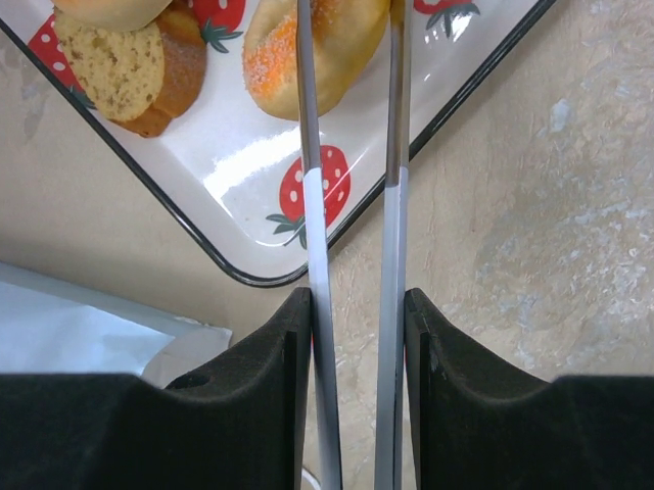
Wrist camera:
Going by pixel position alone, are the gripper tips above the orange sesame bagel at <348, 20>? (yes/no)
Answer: no
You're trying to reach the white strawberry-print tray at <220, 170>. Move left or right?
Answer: left
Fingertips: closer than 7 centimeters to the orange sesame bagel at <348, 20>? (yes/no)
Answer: no
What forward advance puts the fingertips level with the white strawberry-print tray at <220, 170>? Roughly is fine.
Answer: 13 centimeters
